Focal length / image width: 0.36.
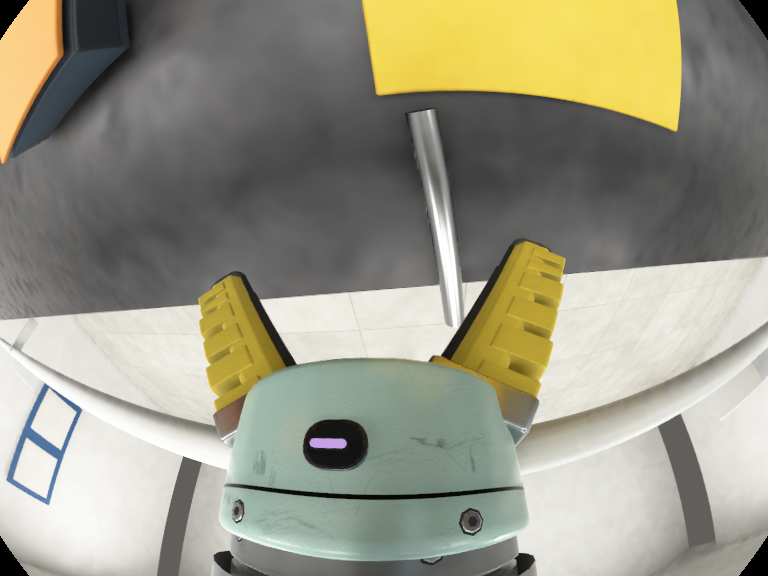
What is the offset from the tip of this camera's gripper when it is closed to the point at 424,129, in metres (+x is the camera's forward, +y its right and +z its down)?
(-0.003, 0.023, -0.072)

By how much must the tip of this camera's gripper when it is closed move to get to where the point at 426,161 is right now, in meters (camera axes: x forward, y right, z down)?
(0.008, 0.024, -0.060)

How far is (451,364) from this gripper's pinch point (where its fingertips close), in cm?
6.4

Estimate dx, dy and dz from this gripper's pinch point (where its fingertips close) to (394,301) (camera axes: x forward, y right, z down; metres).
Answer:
(1.317, 0.058, 0.073)

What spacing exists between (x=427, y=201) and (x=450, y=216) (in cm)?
1.5

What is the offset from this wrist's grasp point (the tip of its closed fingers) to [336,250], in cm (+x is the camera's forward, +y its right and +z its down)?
(6.1, -2.8, -2.2)

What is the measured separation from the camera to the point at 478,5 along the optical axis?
77 mm

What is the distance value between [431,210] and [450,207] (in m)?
0.011

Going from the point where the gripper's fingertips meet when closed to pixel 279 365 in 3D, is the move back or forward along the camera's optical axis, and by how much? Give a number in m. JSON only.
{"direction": "back", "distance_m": 0.048}

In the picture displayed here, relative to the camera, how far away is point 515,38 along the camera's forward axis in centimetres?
8.6

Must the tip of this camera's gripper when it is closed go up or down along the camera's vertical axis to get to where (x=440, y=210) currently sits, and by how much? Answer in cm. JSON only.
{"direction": "up", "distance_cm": 3.9}

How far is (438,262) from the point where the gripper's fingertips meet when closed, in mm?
64

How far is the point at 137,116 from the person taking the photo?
0.106 metres

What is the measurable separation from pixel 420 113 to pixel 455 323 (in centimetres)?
14.5

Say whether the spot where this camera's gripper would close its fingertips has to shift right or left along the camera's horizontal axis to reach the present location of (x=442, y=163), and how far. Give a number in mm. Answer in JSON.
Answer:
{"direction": "right", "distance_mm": 33}

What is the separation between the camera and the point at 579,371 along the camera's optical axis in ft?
6.434

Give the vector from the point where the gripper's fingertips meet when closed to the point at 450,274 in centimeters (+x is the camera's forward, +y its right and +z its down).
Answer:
(5.2, 4.5, -0.6)

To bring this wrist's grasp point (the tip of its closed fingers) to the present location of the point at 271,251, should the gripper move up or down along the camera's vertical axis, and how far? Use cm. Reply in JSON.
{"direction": "up", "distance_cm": 2.3}

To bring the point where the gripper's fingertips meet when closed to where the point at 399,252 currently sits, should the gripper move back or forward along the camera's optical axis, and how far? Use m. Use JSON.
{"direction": "forward", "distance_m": 0.061}

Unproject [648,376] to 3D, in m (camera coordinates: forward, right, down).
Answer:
(2.246, 3.408, 1.140)
